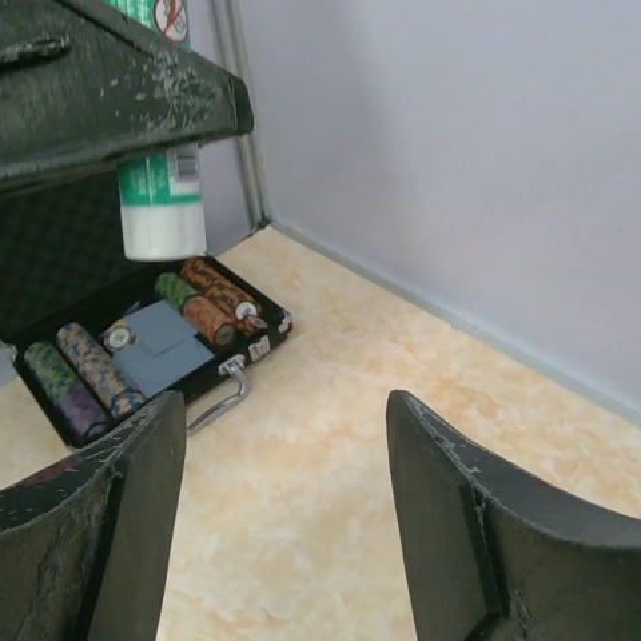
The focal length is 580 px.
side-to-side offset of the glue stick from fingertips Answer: Left 2.8 centimeters.
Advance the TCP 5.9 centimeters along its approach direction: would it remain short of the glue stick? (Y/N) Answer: N.
